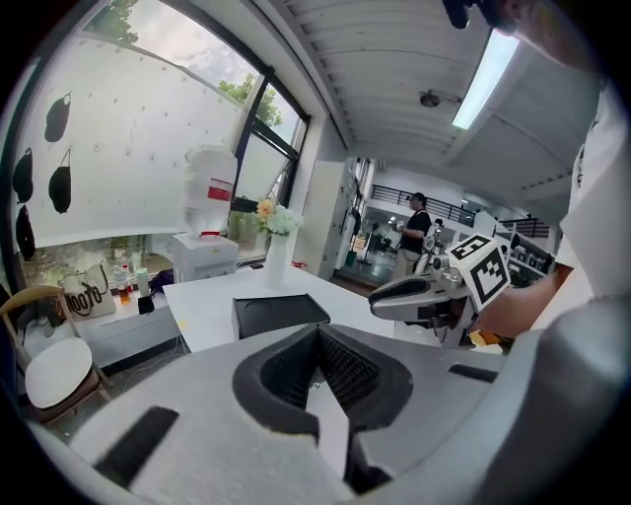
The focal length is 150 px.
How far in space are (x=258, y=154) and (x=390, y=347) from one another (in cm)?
196.1

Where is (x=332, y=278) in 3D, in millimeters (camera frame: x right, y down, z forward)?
(321, 531, 2761)

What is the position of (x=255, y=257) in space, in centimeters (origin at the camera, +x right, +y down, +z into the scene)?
(-90.8, 11.3, 216.4)

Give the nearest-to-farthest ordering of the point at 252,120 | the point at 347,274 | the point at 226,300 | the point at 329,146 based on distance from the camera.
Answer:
1. the point at 226,300
2. the point at 252,120
3. the point at 329,146
4. the point at 347,274

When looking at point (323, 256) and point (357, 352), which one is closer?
point (357, 352)

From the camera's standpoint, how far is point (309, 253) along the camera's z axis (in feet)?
6.483

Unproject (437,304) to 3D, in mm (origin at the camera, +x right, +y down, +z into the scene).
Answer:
(152, 68, 150)

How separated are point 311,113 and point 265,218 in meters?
2.317

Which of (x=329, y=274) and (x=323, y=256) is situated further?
(x=329, y=274)

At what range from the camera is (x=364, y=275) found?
2.999 m

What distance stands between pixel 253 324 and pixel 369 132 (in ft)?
10.958

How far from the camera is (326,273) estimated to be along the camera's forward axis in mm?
2332

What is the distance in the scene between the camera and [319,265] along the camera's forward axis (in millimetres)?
1934

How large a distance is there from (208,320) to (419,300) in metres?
0.493

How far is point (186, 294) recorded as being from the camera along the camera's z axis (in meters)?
0.410

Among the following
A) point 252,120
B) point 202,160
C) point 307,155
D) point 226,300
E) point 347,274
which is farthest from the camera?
point 347,274

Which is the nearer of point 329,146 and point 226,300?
point 226,300

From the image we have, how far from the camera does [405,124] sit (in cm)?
174.3

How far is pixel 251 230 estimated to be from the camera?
2034 mm

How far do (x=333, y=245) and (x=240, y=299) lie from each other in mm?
1903

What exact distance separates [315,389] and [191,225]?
857 mm

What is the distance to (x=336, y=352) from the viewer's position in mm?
79

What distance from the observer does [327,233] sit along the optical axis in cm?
185.9
